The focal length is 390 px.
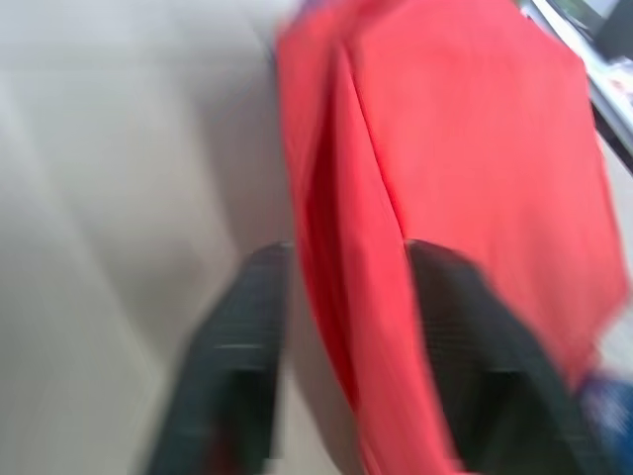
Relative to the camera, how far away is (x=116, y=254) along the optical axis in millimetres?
134

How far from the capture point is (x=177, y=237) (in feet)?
0.483

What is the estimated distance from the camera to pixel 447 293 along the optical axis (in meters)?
0.075

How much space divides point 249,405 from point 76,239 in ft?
0.324

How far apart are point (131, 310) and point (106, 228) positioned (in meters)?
0.032

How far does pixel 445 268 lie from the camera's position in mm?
81

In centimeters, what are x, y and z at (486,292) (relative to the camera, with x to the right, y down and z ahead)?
(3.3, 1.0, 7.5)

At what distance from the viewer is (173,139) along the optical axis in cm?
16.7

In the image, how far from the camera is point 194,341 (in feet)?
0.218

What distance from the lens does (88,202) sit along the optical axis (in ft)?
0.455

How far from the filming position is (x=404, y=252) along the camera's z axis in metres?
0.100

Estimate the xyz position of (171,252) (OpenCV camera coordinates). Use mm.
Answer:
(-53, 5, 143)

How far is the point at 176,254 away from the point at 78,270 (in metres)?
0.032

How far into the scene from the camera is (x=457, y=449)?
7.1 cm

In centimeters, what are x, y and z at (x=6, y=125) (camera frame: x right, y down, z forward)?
(-11.0, -4.1, 13.7)
